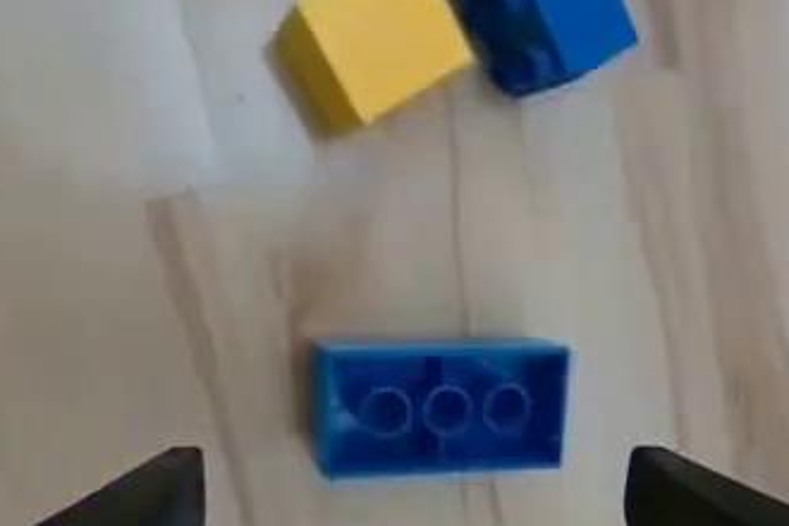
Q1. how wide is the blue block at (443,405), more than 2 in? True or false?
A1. false

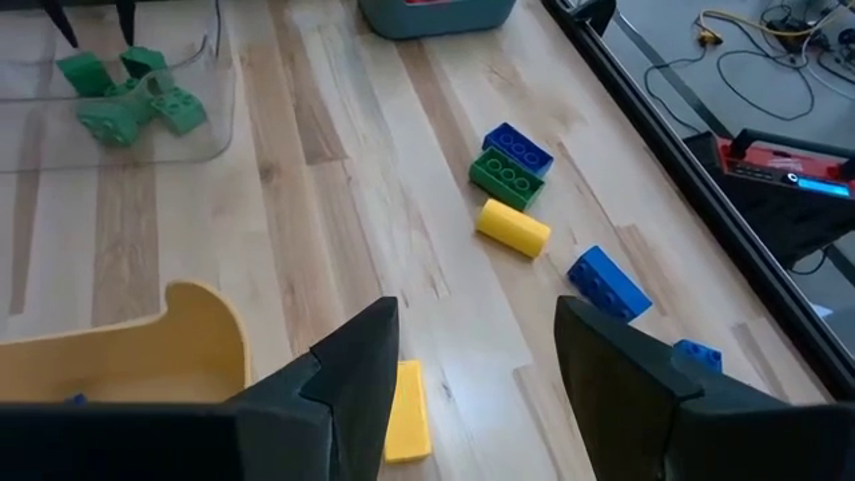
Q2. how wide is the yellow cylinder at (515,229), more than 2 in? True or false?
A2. false

